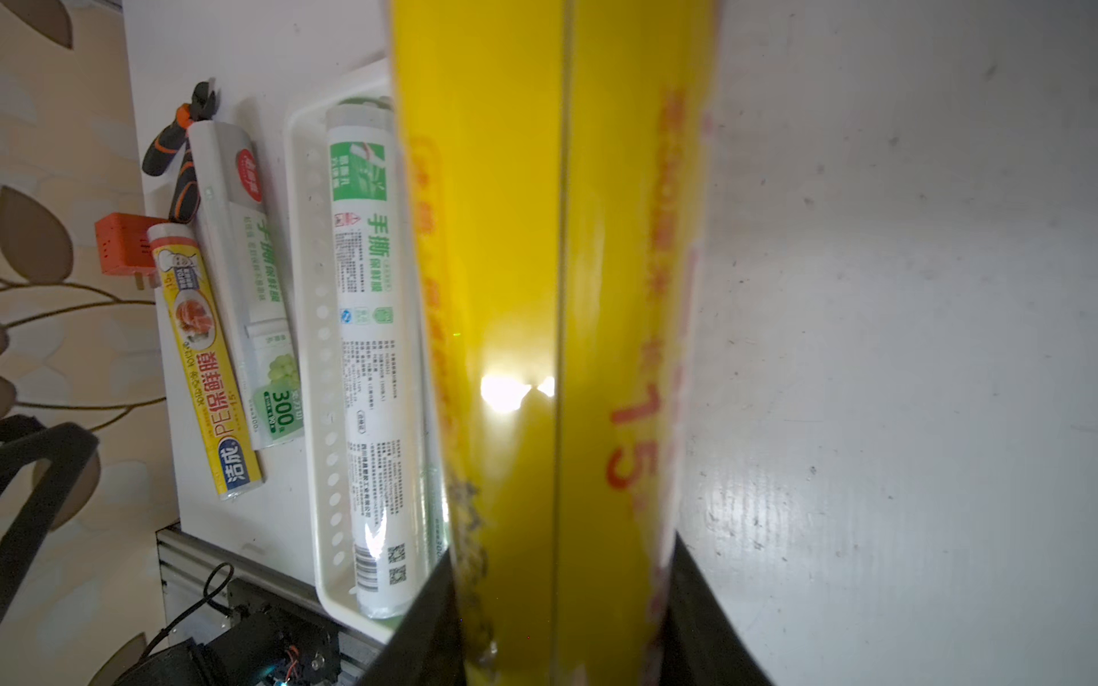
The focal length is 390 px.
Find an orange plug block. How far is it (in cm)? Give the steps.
Position in the image: (120, 230)
Edges: (125, 274), (131, 214)
Size in pixels = √((131 − 125)² + (274 − 214)²) = 60 px
Real size ≈ 6.7 cm
Depth = focal length × real size / size in pixels = 390 × 6.7 / 60 = 43.5 cm
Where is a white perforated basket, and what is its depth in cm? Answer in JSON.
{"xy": [368, 82], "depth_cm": 22.7}
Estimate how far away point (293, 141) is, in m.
0.266
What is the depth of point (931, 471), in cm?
19.3
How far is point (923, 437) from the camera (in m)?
0.193
